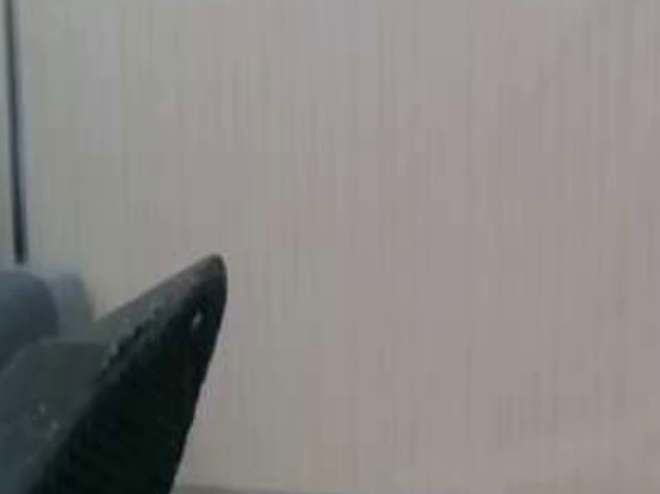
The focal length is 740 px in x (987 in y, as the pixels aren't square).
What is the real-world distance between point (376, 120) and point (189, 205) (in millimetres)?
331

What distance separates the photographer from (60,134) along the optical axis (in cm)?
133.9

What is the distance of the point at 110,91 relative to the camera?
1.306m

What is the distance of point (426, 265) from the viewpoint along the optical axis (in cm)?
119.2

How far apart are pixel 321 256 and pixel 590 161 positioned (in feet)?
1.472

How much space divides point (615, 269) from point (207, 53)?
0.700 m

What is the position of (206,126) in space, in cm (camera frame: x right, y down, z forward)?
(-19.2, -14.5, 126.8)

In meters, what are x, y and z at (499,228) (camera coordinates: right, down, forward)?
(0.269, -0.021, 1.152)

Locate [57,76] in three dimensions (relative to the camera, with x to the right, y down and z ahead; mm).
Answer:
(-433, -208, 1328)

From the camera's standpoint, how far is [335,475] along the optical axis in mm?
1277

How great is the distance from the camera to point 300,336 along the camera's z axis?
126.6 centimetres

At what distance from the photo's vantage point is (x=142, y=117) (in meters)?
1.296

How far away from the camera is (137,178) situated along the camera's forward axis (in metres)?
1.311

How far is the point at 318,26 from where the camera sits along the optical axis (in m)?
1.197

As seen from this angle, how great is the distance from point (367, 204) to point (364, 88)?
13.8cm

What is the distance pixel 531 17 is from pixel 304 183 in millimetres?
412

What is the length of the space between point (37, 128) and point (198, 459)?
0.492 m

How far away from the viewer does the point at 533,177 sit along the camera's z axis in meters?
1.127

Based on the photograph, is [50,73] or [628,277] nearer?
[628,277]
